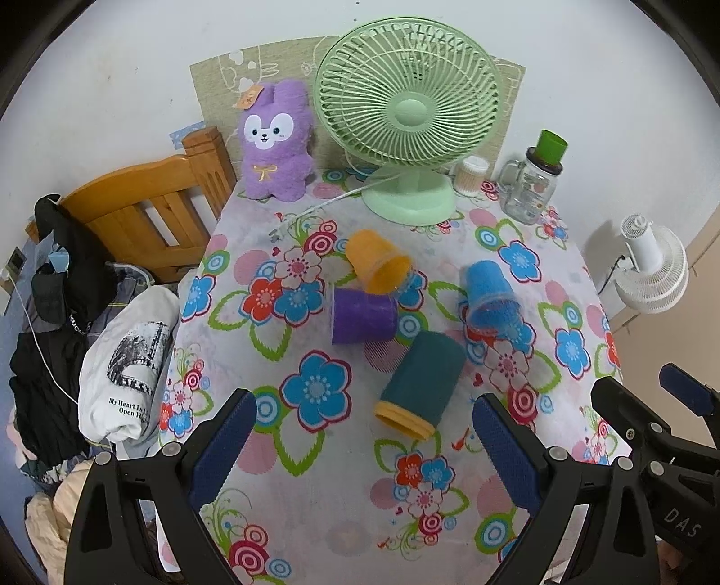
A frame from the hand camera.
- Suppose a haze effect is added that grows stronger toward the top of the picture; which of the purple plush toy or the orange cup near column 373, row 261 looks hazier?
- The purple plush toy.
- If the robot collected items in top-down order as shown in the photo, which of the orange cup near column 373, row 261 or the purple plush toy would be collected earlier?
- The purple plush toy.
